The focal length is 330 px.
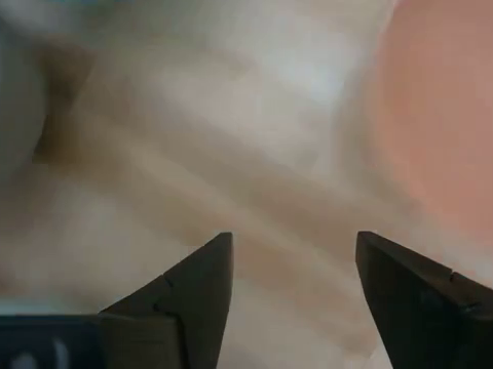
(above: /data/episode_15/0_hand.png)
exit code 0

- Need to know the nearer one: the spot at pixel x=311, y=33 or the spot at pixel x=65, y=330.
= spot at pixel x=65, y=330
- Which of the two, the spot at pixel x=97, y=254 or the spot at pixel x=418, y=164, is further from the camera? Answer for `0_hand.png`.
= spot at pixel x=97, y=254
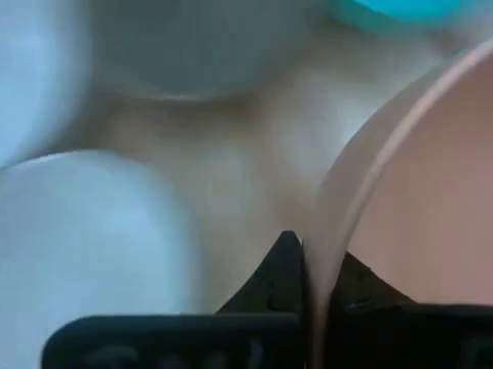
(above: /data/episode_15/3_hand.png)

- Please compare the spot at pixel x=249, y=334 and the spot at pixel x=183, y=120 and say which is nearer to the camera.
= spot at pixel x=249, y=334
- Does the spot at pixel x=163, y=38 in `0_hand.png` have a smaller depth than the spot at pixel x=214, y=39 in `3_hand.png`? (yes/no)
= yes
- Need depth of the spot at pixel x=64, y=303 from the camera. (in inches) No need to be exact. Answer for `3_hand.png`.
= 9
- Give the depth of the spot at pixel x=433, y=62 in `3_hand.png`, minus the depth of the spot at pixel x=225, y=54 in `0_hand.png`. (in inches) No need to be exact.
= 2
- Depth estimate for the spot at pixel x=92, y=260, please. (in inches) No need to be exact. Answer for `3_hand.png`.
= 9
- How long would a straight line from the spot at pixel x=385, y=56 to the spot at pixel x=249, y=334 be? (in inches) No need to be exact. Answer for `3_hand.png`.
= 12
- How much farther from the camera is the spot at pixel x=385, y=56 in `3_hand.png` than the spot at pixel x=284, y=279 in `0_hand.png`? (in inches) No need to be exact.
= 2
